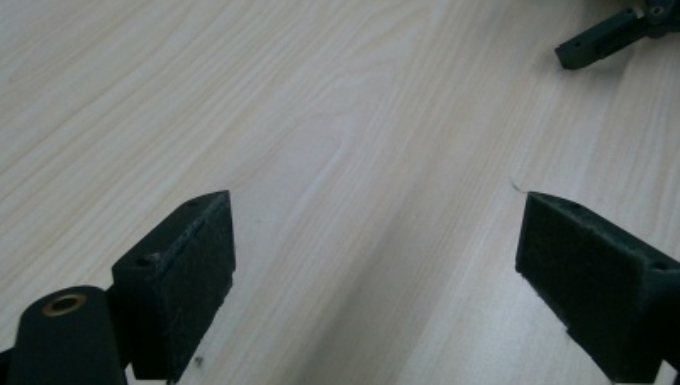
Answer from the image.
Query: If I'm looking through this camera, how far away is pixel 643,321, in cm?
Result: 6.4
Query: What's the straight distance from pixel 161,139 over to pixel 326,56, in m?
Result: 0.110
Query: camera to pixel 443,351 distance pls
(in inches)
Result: 6.3
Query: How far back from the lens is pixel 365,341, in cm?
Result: 16.3
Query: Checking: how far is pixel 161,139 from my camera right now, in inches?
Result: 8.1
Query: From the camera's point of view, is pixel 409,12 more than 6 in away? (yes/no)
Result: Yes
